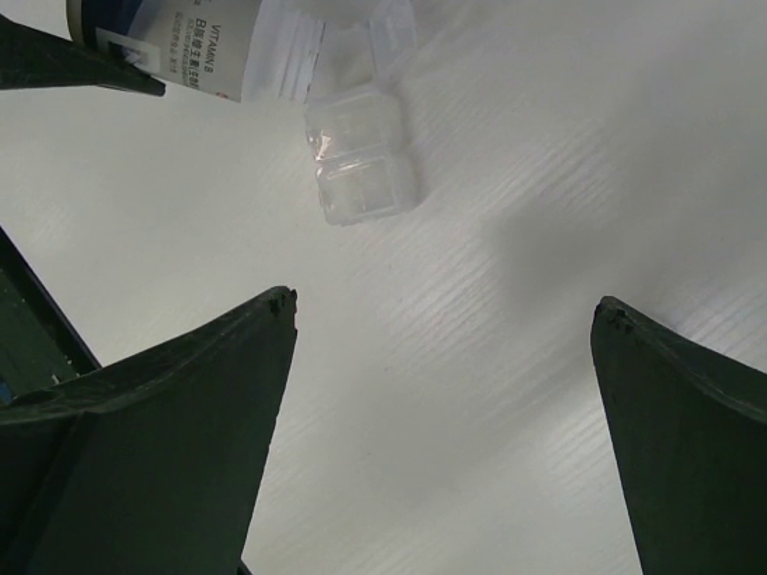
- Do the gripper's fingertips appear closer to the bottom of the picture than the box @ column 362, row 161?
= Yes
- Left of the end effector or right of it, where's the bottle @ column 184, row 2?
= left
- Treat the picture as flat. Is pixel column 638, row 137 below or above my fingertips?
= Above
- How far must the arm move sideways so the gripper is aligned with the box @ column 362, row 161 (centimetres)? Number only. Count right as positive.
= -4
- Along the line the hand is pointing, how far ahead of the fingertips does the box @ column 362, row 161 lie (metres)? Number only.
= 0.12
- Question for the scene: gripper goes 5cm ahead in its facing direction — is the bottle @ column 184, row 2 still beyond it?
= Yes
